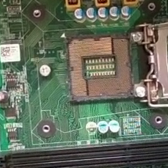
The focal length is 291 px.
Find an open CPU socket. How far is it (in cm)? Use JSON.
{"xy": [92, 67], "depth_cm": 18.9}
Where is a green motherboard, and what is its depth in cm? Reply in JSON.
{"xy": [46, 105], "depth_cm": 19.0}
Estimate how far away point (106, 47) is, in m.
0.189
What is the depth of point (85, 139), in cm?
19.2
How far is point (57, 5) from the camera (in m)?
0.187
